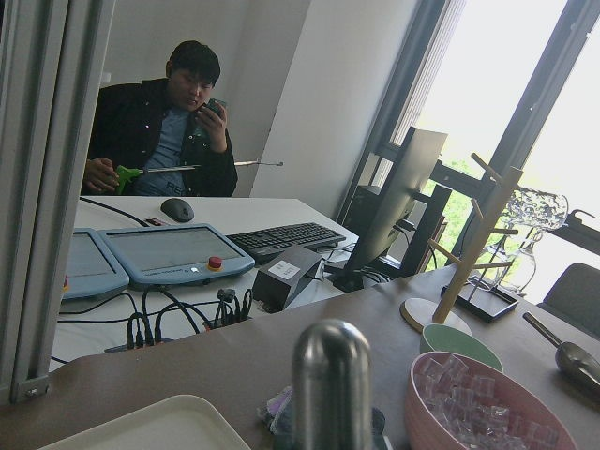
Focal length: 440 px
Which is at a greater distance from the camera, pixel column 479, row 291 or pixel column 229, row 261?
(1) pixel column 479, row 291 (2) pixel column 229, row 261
1
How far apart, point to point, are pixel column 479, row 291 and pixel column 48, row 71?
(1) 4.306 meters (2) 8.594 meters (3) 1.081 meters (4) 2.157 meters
3
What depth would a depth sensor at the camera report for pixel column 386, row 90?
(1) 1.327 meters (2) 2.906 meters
2
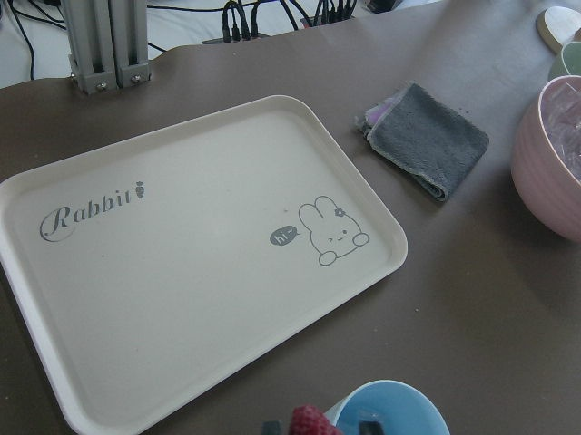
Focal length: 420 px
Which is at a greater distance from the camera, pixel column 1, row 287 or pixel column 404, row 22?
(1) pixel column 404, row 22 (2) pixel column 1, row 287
1
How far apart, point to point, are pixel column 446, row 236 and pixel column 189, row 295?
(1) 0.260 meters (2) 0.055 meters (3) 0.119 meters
1
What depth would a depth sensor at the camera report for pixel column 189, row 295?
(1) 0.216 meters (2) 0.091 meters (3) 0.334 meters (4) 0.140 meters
3
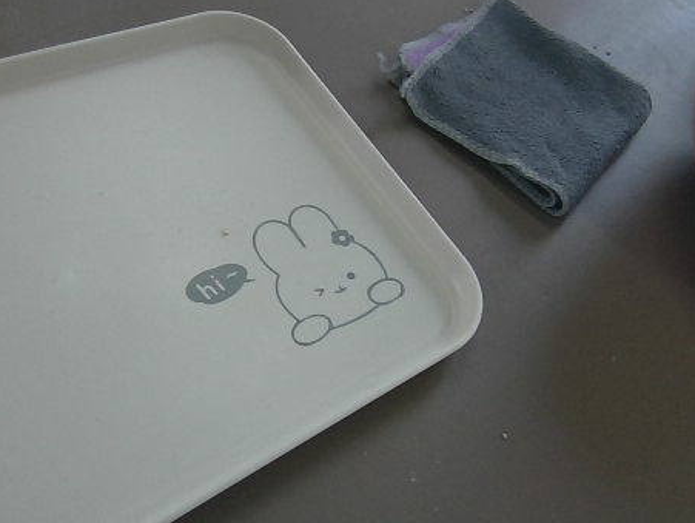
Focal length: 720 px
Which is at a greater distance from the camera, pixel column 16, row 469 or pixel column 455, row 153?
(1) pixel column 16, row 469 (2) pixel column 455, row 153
2
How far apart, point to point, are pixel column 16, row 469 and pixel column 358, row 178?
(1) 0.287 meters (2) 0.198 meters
2
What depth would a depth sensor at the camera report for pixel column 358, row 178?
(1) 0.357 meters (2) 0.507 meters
1
